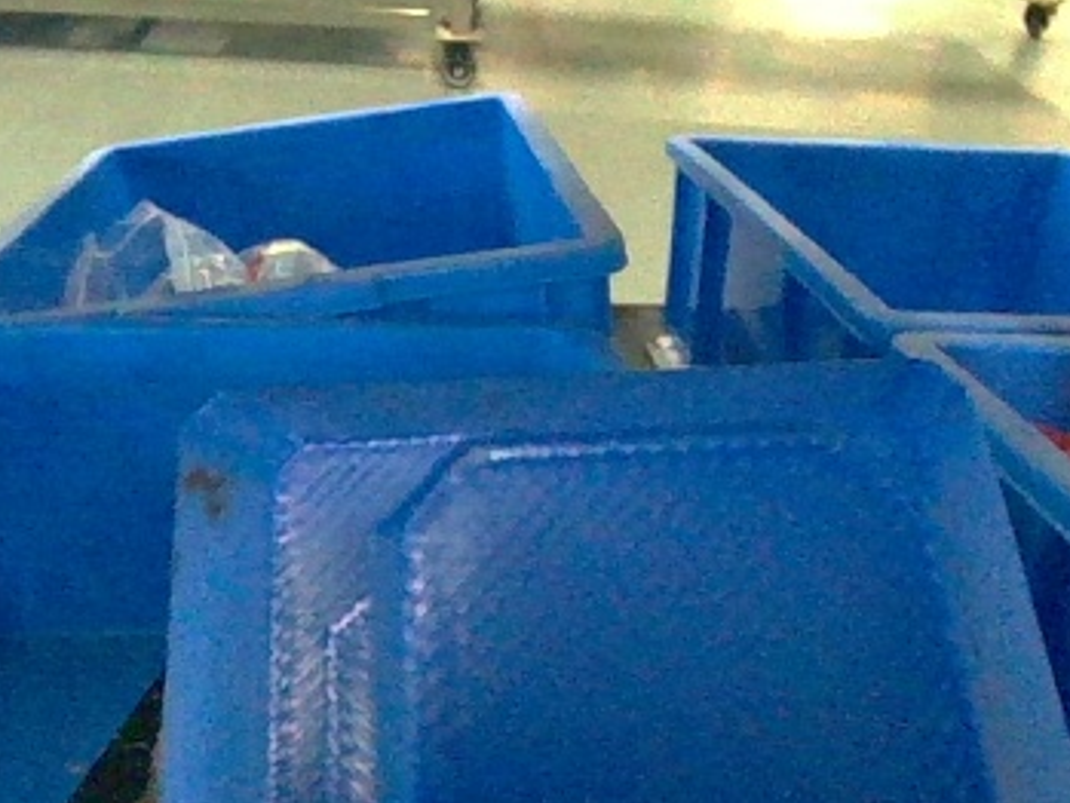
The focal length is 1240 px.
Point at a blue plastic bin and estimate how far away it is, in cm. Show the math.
Location: (620, 730)
Edge pixels: (167, 721), (1062, 721)
Apparent size = 1062 − 167 = 895 px
True size ≈ 4.6 cm
Depth = focal length × true size / apparent size = 1240 × 4.6 / 895 = 6.4 cm
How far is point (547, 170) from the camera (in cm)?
74.2
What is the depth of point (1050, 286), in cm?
101.5
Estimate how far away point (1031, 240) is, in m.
1.044
